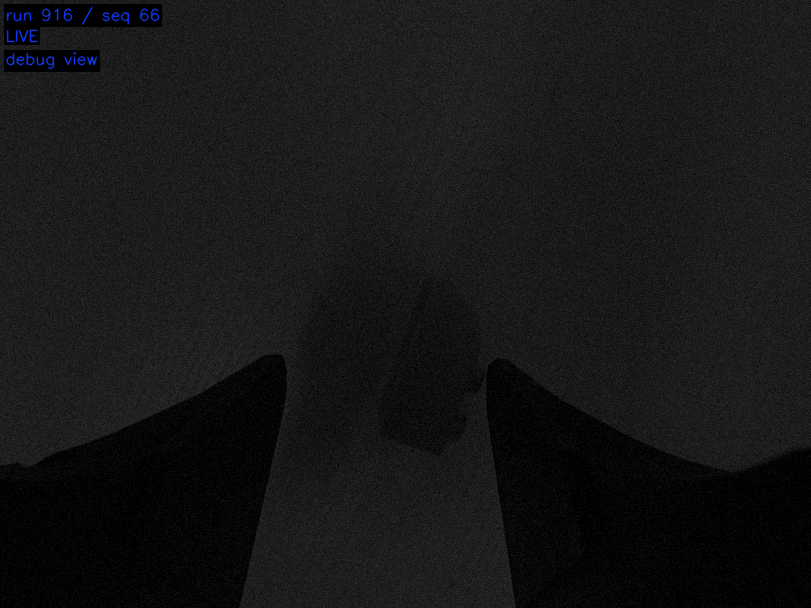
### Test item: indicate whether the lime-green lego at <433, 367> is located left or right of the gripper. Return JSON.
{"value": "right"}

